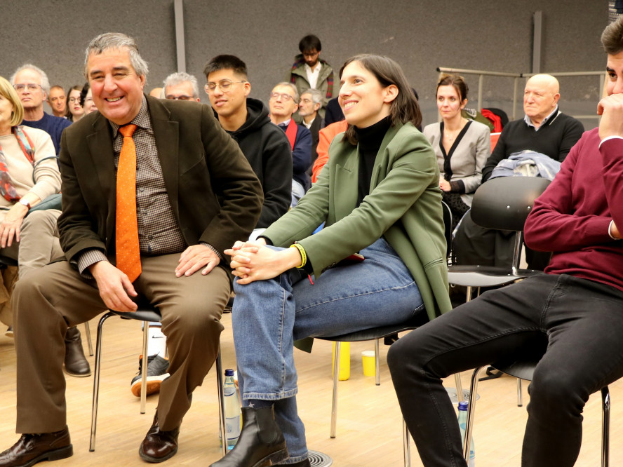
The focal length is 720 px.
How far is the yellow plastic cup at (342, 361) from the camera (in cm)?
315.0
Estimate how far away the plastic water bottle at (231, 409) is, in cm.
237.1
